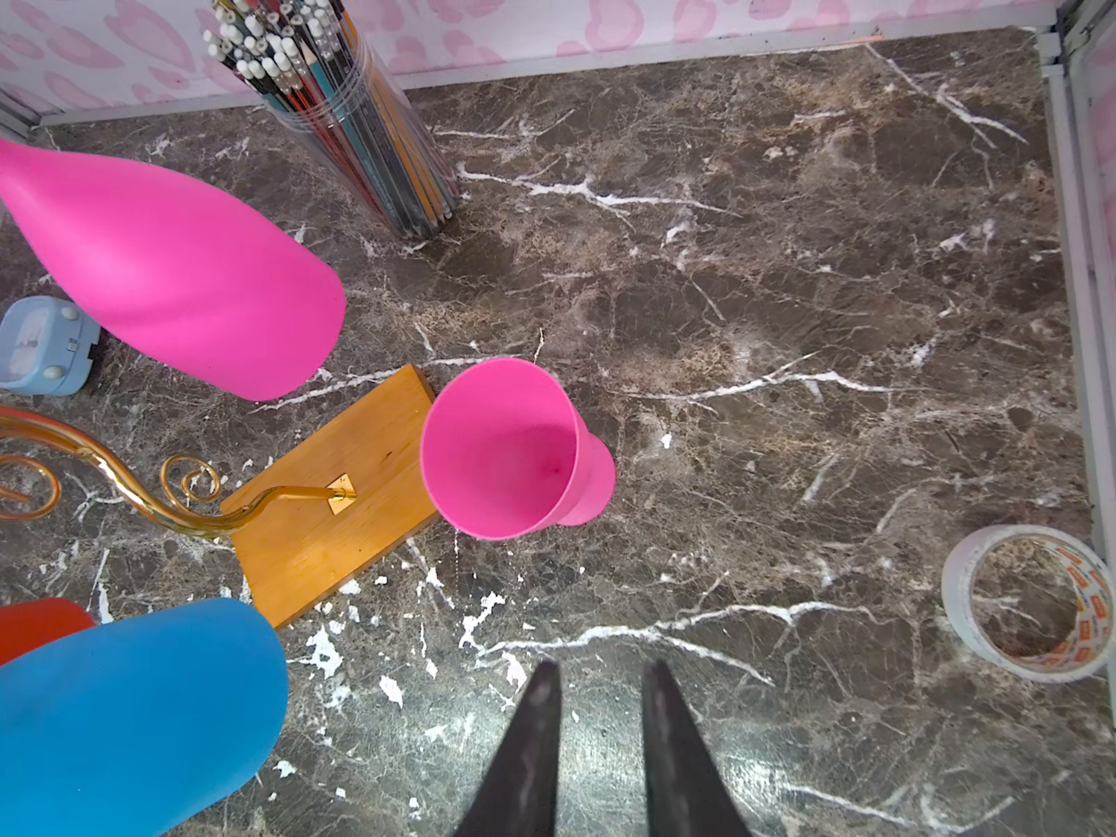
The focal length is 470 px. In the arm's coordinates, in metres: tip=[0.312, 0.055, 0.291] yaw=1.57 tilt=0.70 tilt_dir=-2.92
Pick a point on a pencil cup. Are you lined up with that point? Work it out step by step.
Pencil cup: at (362, 129)
Where the gripper would land if lowered vertically: (659, 569)
Gap right in the image ~ -0.202 m
Gap up in the image ~ 0.299 m
Image right, in the arm's axes = (cos(yaw), sin(yaw)) = (cos(1.57), sin(1.57)) = (0.001, 1.000)
Image up, in the arm's axes = (-sin(yaw), cos(yaw)) = (-1.000, 0.001)
Move = gap right * image right + gap up * image up = -0.202 * (0.001, 1.000) + 0.299 * (-1.000, 0.001) = (-0.299, -0.202) m
New position = tip + move = (0.312, 0.055) + (-0.299, -0.202) = (0.013, -0.147) m
Distance to move = sqrt((-0.299)**2 + (-0.202)**2) = 0.361 m
Lined up (within 0.02 m)? 0.361 >= 0.02, so no
